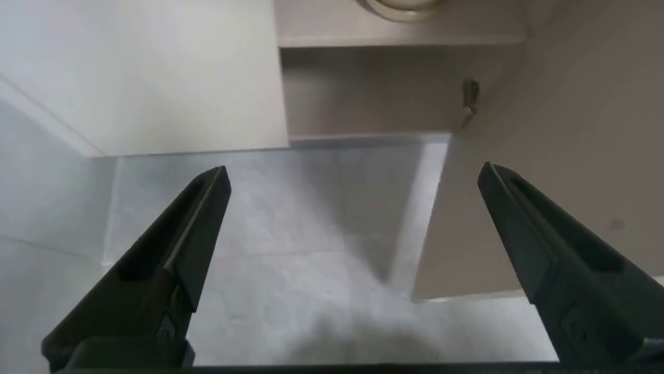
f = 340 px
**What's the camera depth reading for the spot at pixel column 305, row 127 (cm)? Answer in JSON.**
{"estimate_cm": 74.6}

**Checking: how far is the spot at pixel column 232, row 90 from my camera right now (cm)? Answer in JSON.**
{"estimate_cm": 57.2}

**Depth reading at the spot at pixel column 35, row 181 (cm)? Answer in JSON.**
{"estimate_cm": 57.9}

